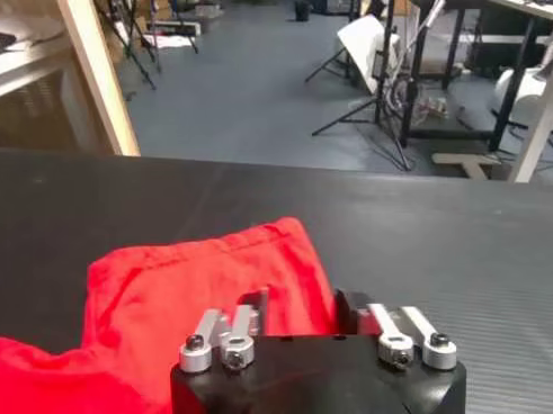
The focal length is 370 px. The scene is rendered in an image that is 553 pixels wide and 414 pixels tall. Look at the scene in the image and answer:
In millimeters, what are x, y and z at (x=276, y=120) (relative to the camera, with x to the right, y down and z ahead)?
(2, -564, 2446)

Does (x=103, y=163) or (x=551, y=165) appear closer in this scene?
(x=103, y=163)

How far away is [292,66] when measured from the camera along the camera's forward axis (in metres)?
3.420

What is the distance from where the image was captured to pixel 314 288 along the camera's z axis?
0.792ft

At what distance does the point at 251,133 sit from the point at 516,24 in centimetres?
238.8

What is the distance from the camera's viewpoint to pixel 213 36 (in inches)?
175.83

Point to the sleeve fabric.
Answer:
[206, 281]

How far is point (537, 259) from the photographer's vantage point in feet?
0.795

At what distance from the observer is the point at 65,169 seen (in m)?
0.363

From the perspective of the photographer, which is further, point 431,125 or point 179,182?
point 431,125

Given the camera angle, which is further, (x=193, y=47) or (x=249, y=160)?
(x=193, y=47)

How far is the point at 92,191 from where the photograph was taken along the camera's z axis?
33.0cm

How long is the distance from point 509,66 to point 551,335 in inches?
139.46

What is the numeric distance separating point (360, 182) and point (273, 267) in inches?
4.82

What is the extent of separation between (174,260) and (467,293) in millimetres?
193

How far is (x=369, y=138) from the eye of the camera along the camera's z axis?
2.153 m

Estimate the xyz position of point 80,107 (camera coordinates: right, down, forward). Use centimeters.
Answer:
(-51.7, -26.3, 99.2)

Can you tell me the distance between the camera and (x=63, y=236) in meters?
0.282
